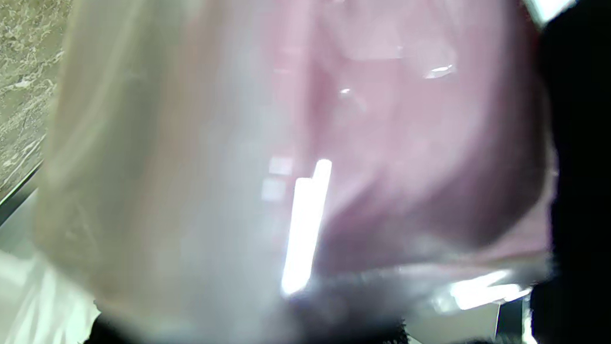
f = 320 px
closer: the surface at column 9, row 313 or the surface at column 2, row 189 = surface at column 2, row 189
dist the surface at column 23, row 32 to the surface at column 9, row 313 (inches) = 17.1
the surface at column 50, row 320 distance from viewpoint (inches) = 18.3
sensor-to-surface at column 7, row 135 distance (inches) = 12.1
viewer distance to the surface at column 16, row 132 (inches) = 12.4
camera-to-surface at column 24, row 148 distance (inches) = 14.2
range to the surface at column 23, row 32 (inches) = 9.0
